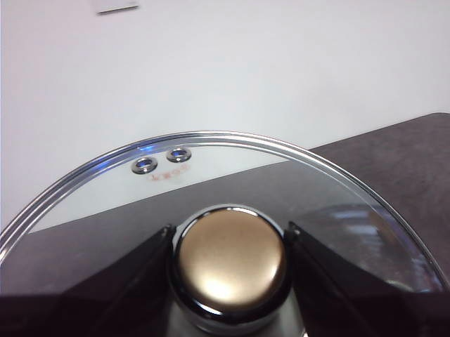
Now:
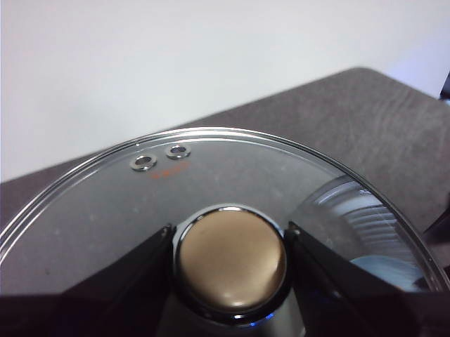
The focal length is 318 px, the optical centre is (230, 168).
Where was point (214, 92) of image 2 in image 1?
[292, 134]
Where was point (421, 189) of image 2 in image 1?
out of view
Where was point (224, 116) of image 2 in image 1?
hidden
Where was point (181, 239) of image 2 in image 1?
moved
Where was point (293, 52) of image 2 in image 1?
[368, 99]
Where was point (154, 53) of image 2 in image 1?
[243, 103]
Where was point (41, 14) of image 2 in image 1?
[164, 75]
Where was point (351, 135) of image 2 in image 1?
[428, 176]
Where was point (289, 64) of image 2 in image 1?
[364, 111]
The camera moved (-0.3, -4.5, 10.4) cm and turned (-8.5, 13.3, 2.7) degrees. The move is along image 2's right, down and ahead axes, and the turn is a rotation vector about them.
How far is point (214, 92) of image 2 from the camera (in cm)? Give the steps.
In image 1: (292, 134)
Lens distortion: small
With the camera's turn undone = (292, 134) rotated by (8.5, -13.3, -2.7) degrees = (215, 85)
Disparity in y = 85 - 92 = -7 px, too small to triangulate
Depth by eye ≈ 85.7 cm
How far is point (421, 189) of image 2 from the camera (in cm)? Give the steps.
In image 1: out of view, so can't triangulate
Depth by eye ≈ 67.5 cm
